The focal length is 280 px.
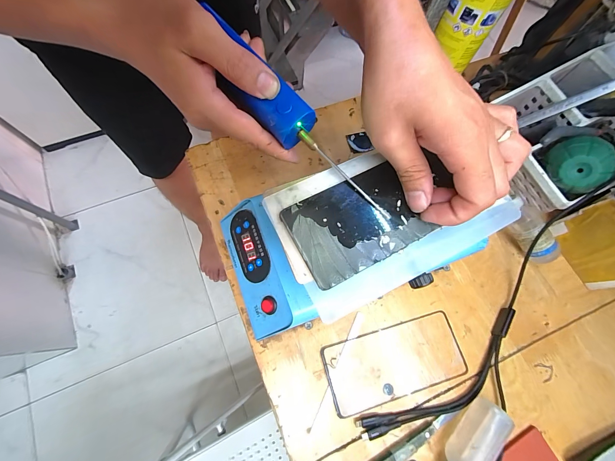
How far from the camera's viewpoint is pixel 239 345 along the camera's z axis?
96.2 centimetres

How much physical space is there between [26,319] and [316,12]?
122.8 centimetres

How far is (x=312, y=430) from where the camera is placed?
0.283 meters

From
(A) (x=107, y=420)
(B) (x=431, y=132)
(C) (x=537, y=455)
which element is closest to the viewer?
(B) (x=431, y=132)

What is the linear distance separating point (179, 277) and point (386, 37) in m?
1.008

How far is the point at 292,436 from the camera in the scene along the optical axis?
0.281 metres

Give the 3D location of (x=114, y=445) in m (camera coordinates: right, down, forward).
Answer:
(-0.541, 0.604, 0.784)

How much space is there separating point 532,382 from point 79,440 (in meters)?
1.093

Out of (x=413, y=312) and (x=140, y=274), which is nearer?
(x=413, y=312)

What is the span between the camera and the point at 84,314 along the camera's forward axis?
0.922 meters

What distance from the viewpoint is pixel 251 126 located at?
21.9 cm

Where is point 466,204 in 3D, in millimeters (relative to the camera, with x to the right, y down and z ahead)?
(109, -18, 190)

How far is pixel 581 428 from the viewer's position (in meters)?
0.295

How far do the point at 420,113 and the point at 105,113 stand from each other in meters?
0.630

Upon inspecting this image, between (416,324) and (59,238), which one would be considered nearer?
(416,324)

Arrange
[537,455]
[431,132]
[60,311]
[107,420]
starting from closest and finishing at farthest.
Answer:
[431,132] → [537,455] → [107,420] → [60,311]

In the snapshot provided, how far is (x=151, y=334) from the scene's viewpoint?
908 mm

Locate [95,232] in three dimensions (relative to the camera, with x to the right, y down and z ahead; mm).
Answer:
(-785, 9, 1037)

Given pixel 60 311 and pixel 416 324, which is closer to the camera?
pixel 416 324

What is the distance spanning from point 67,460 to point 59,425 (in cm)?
9.5

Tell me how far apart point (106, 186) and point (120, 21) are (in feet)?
3.698

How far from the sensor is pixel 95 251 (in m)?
1.012

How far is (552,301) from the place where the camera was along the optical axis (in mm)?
341
